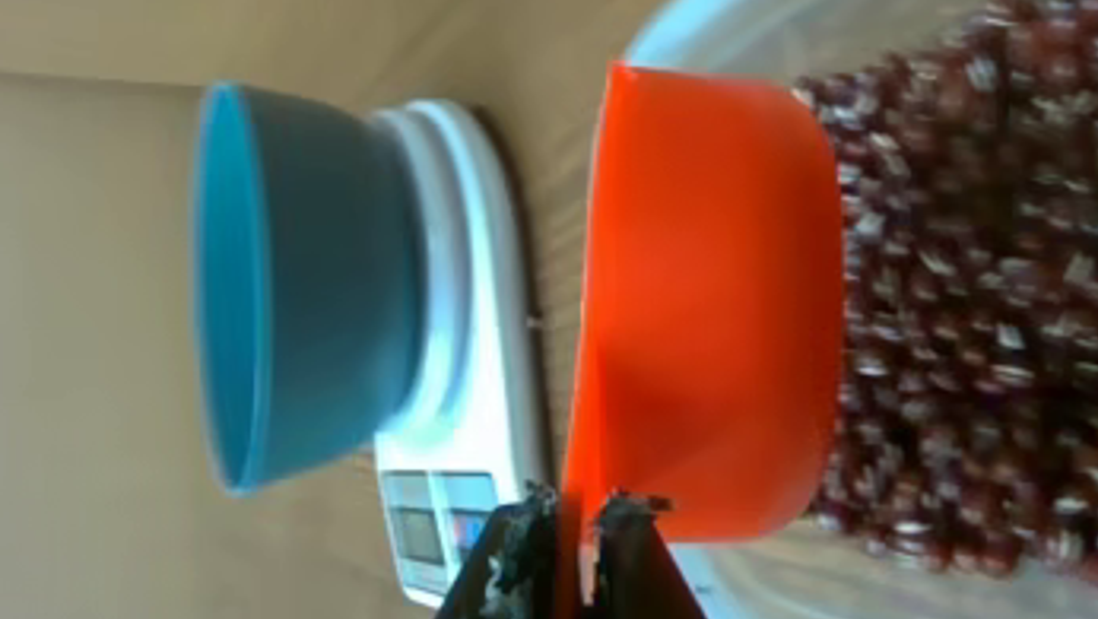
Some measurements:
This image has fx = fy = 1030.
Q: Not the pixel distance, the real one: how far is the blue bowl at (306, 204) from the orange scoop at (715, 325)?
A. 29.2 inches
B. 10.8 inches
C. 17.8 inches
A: B
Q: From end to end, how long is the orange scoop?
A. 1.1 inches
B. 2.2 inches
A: B
